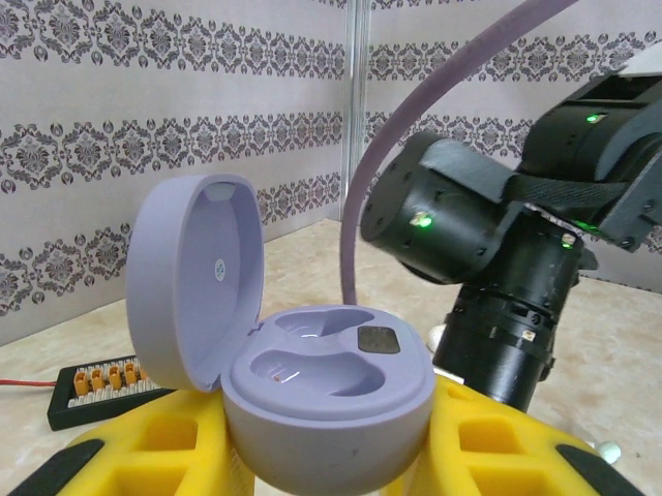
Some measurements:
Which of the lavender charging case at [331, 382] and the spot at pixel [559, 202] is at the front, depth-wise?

The lavender charging case at [331, 382], I think.

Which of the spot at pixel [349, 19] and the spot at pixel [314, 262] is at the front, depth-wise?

The spot at pixel [314, 262], I think.

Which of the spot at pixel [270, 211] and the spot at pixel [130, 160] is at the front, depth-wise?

The spot at pixel [130, 160], I think.

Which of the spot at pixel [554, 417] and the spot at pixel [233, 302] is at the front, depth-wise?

The spot at pixel [233, 302], I think.

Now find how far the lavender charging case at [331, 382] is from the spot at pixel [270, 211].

Around 28.4 inches, point to point.

